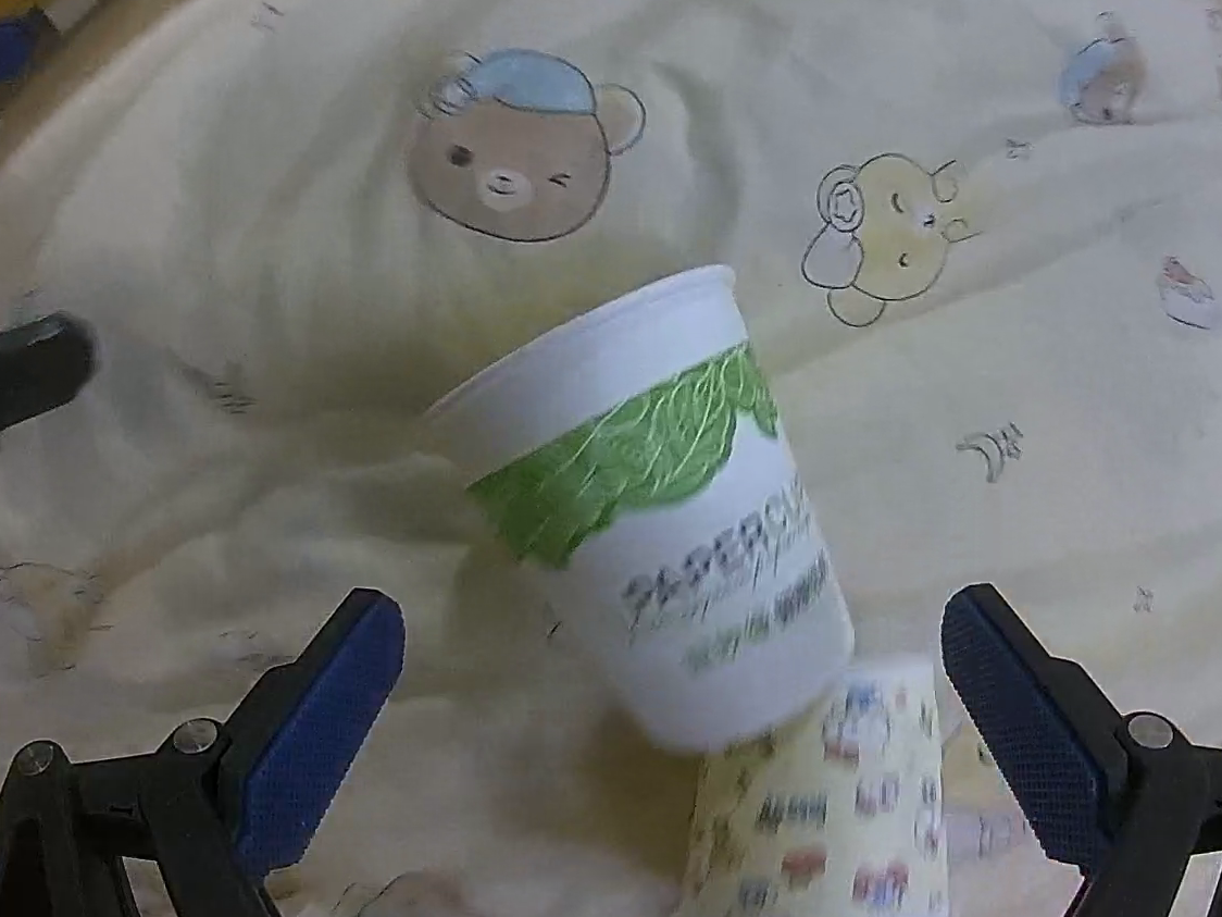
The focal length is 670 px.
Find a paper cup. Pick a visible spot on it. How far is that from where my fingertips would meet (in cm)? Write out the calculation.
Where the fingertips would meet: pixel (679, 589), depth: about 12.9 cm
Paper cup: pixel (625, 454), depth: about 10.8 cm
Ahead = object depth - fingertip depth = 10.8 - 12.9 = -2.1 cm
Right of the fingertips: about -0.9 cm
Down from the fingertips: about -2.9 cm
Distance = sqrt(ahead^2 + right^2 + down^2) = sqrt((-2.1)^2 + (-0.9)^2 + (-2.9)^2) = 3.7 cm
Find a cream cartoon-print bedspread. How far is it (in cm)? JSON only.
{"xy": [1102, 189], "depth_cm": 18.3}
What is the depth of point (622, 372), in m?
0.11
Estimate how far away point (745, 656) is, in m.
0.11
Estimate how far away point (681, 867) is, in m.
0.15
